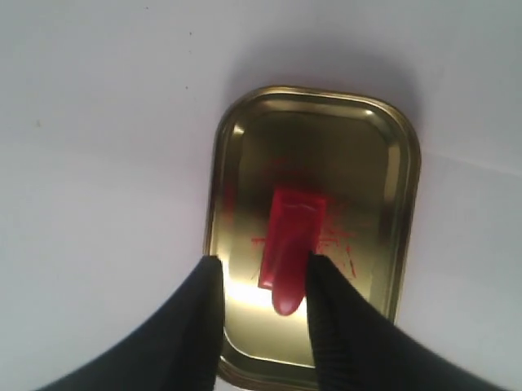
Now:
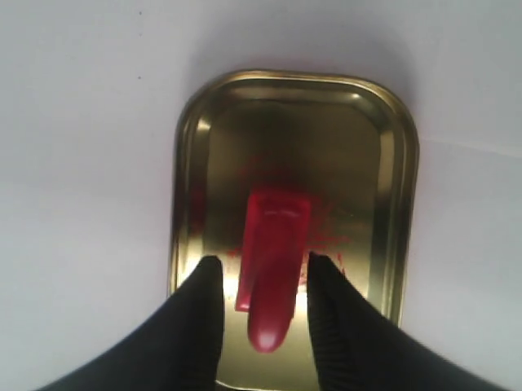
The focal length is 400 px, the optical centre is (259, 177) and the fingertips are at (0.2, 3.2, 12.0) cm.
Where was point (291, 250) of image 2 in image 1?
[307, 236]
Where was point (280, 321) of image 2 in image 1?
[296, 292]
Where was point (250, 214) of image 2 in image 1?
[274, 207]
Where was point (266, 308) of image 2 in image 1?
[284, 285]
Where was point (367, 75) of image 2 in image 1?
[380, 95]
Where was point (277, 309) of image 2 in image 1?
[293, 285]
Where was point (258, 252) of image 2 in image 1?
[280, 239]
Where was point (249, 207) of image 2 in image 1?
[274, 201]
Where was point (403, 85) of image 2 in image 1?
[412, 104]
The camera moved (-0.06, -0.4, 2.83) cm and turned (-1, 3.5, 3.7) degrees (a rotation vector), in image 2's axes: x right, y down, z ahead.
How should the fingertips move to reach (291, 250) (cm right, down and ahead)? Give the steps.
Same point in image 1: (307, 236)
Lens distortion: small
With the camera's turn undone = (307, 236) rotated by (1, -3.5, -3.7) degrees = (286, 226)
Disparity in y = 226 - 250 = -24 px
Pixels from centre = 226 - 177 = 49 px
Depth = (focal length * move down - pixels from centre * move ahead) / disparity = (400 * (-0.4) - 49 * 2.83) / (-24) = (-160 - 138.67) / (-24) = -298.67 / (-24) = 12.4 cm
Right of the camera = (x - centre x) * depth / focal length = (291 - 259) * 12.4 / 400 = 1.0 cm
Down from the camera = (y - centre y) * depth / focal length = (250 - 177) * 12.4 / 400 = 2.3 cm
From the fingertips = (right, down, depth) - fingertips = (1.0, 2.3, 12.4) - (0.2, 3.2, 12.0) = (0.8, -0.9, 0.4) cm
Between the fingers? maybe
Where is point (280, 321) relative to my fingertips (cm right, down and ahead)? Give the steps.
Same point in image 1: (296, 292)
Lens distortion: small
With the camera's turn undone = (296, 292) rotated by (1, -3.5, -3.7) degrees = (278, 282)
Disparity in y = 282 - 321 = -39 px
Pixels from centre = 282 - 177 = 105 px
Depth = (focal length * move down - pixels from centre * move ahead) / disparity = (400 * (-0.4) - 105 * 2.83) / (-39) = (-160 - 297.15) / (-39) = -457.15 / (-39) = 11.7 cm
Right of the camera = (x - centre x) * depth / focal length = (280 - 259) * 11.7 / 400 = 0.6 cm
Down from the camera = (y - centre y) * depth / focal length = (321 - 177) * 11.7 / 400 = 4.2 cm
From the fingertips = (right, down, depth) - fingertips = (0.6, 4.2, 11.7) - (0.2, 3.2, 12.0) = (0.4, 1.0, -0.3) cm
Between the fingers? yes
